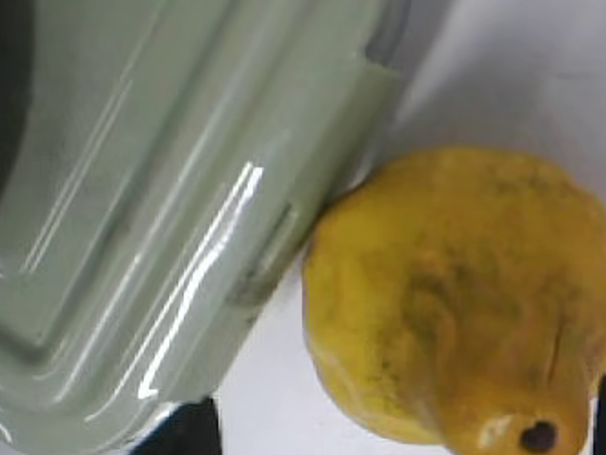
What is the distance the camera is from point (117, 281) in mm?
188

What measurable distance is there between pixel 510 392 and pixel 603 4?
0.113m

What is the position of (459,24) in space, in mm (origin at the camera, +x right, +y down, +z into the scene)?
(39, -50, 221)

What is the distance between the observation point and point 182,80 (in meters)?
0.178

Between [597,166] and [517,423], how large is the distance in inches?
3.80

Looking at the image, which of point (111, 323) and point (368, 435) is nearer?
point (111, 323)

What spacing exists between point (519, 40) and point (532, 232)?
0.067 m

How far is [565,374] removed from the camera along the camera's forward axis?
14.7 centimetres

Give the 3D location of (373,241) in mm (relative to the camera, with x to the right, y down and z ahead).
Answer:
(14, 3, 177)

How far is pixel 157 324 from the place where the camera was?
0.619ft

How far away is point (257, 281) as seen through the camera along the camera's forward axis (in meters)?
0.190

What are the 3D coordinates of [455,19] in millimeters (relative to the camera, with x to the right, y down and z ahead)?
(38, -52, 221)

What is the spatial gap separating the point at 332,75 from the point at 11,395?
0.097 meters

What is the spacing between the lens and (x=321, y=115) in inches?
6.87

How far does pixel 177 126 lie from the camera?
179mm

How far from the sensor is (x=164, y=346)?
7.47 inches

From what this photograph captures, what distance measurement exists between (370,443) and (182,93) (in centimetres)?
11.4

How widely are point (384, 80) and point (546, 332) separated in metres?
0.061

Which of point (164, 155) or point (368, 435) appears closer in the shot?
point (164, 155)

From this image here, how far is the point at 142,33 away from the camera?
0.179m

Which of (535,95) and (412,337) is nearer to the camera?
(412,337)
